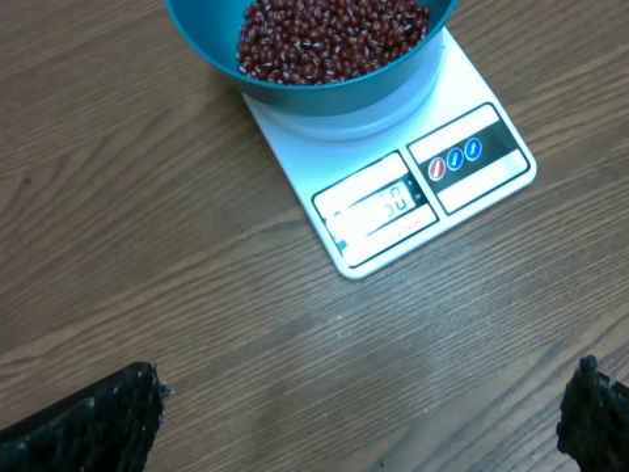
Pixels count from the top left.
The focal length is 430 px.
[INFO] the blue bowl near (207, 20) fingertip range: 9.9 inches
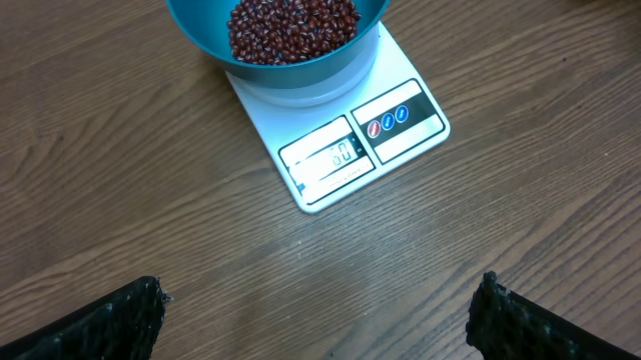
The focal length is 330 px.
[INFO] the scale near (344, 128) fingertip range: 8.1 inches
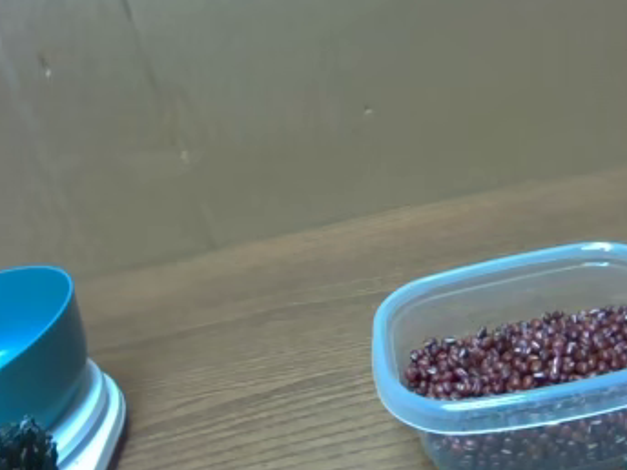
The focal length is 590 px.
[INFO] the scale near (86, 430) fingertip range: 12.8 inches
